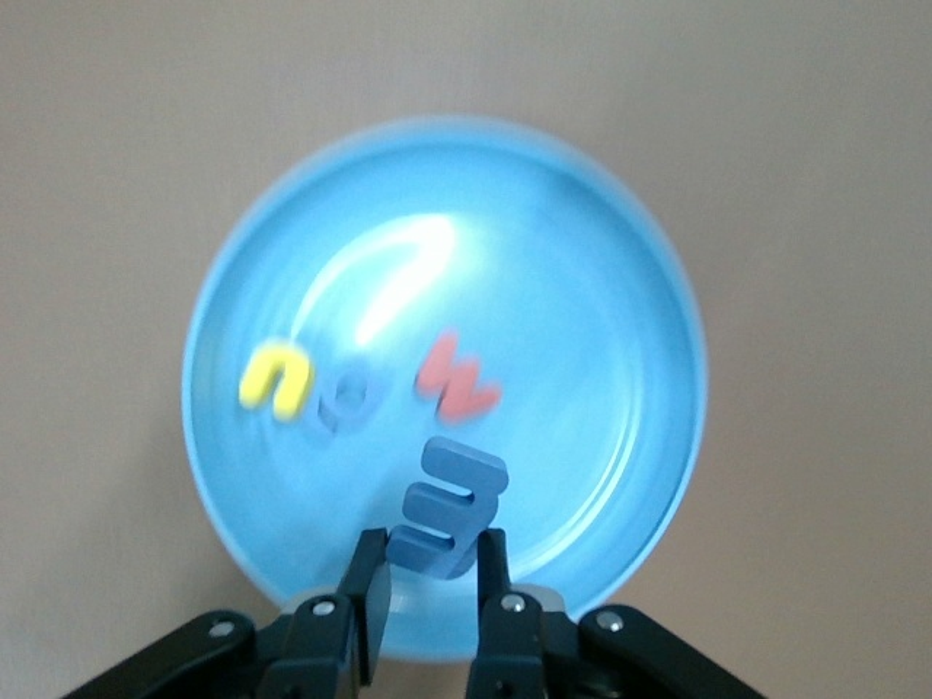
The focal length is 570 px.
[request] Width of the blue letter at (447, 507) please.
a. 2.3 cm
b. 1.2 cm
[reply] a.
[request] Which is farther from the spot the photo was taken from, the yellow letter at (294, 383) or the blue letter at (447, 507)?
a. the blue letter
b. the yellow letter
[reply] b.
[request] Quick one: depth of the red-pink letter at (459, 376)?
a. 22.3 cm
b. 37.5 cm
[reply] a.
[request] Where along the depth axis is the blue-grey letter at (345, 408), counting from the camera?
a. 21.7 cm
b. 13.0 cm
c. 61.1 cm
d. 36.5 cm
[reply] a.
